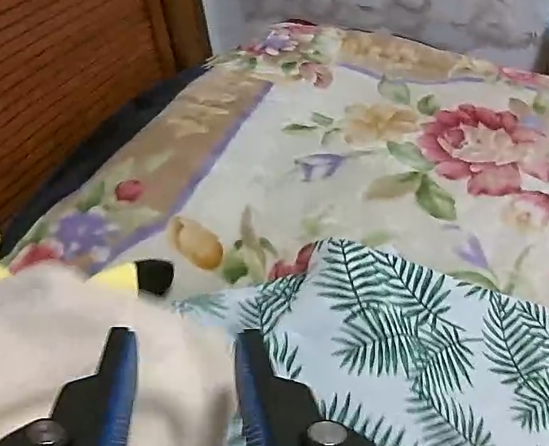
Question: How far off is point (376, 21) from whoever took this picture?
A: 29.6 inches B: 42.9 inches C: 62.0 inches D: 89.8 inches
Answer: C

Question: What's the depth to point (217, 158)?
A: 25.2 inches B: 43.8 inches
Answer: A

Question: With point (528, 165) as zero, what's the depth of point (178, 12)?
A: 48.6 inches B: 24.5 inches
Answer: B

